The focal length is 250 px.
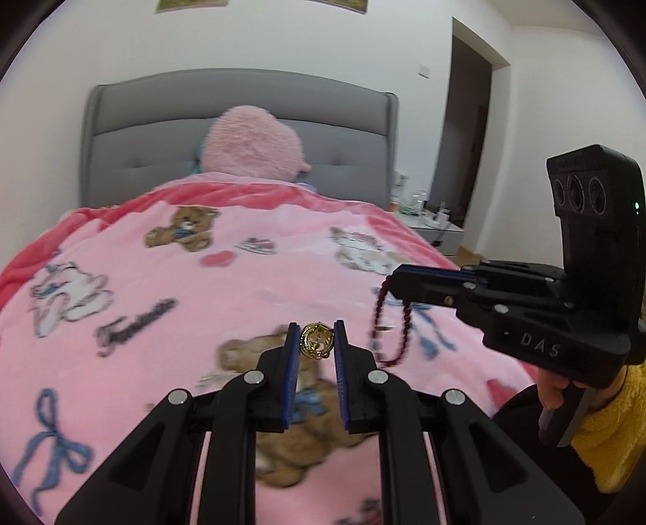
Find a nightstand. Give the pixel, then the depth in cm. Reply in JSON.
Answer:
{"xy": [432, 225], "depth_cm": 121.2}

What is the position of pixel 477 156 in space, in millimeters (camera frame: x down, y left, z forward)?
(-1905, -2618, 3172)

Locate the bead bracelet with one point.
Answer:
(390, 327)

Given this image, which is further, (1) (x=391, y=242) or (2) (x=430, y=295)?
(1) (x=391, y=242)

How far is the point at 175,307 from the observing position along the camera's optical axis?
36.4cm

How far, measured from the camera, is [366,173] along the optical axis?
1.124 meters

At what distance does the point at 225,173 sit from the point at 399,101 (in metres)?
0.985

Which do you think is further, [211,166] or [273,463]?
[211,166]

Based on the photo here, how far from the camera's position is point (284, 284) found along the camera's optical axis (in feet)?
1.558

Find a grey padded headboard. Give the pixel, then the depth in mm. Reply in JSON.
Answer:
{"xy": [246, 89], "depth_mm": 832}

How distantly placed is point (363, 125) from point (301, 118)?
317 mm

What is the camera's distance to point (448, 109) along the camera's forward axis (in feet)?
9.160

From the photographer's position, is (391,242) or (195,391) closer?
(195,391)

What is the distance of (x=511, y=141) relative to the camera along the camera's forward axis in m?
1.507

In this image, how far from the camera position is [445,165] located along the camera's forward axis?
10.621 ft

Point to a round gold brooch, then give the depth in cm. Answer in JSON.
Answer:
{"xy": [317, 341], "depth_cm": 11.9}

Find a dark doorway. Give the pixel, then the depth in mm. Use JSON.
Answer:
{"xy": [468, 133], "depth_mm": 3051}

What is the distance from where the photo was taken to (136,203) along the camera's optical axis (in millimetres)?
604

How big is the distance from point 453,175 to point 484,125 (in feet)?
3.899

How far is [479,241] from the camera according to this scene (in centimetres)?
200.2

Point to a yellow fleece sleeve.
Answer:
(609, 435)

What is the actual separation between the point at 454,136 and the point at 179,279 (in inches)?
161.83

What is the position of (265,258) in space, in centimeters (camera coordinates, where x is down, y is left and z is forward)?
(-2.9, 12.0, 54.5)
